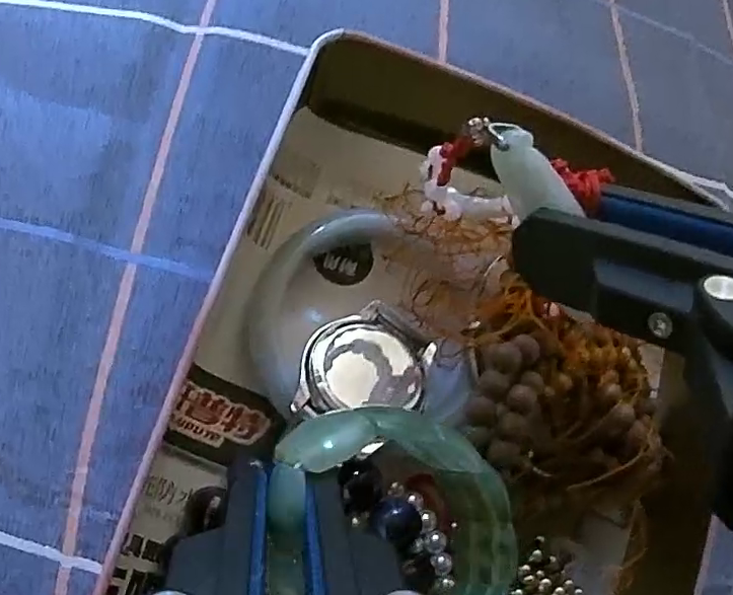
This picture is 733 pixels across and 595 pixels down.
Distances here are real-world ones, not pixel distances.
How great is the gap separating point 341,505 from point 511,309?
82 millimetres

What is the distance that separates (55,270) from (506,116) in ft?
0.475

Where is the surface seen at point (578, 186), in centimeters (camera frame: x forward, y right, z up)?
(12.7, 4.6, 2.4)

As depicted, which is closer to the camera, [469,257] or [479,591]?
[479,591]

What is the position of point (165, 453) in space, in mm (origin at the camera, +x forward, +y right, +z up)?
(156, -53, -42)

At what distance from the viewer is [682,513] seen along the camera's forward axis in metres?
0.164

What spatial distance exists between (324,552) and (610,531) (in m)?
0.137

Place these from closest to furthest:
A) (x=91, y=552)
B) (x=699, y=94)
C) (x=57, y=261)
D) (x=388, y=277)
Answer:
(x=91, y=552) < (x=57, y=261) < (x=388, y=277) < (x=699, y=94)

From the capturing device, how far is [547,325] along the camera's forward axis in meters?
0.163

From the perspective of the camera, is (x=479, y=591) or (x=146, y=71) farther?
(x=146, y=71)

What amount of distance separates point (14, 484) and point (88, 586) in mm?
36

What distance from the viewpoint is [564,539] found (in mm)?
182

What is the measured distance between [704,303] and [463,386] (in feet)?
0.284

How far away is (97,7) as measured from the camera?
7.96 inches

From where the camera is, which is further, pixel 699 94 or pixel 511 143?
pixel 699 94

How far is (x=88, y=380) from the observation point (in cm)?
16.3

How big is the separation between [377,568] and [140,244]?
5.01 inches

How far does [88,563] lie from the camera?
0.148 metres

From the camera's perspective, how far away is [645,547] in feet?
0.574

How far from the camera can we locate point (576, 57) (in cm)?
25.0

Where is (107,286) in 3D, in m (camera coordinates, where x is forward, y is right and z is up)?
(0.173, -0.076, 0.004)

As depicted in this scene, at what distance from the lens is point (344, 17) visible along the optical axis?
22.6 centimetres

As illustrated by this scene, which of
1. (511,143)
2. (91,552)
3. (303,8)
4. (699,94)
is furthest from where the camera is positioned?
(699,94)
